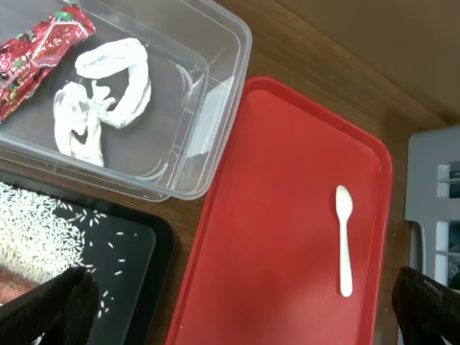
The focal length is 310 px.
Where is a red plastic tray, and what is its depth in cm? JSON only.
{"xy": [260, 297], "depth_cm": 38.1}
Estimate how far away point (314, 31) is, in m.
0.489
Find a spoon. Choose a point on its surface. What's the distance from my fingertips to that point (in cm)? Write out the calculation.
Where the fingertips would meet: at (241, 283), depth ≈ 9.5 cm
Spoon: at (343, 195), depth ≈ 46.0 cm
Ahead = object depth − fingertip depth = 46.0 − 9.5 = 36.5 cm
Right of the fingertips ≈ 14.7 cm
Down from the fingertips ≈ -0.1 cm
Straight-line distance = √(ahead² + right² + down²) = √(36.5² + 14.7² + (-0.1)²) = 39.3 cm
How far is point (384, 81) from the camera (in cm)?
55.3
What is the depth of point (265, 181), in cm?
40.7
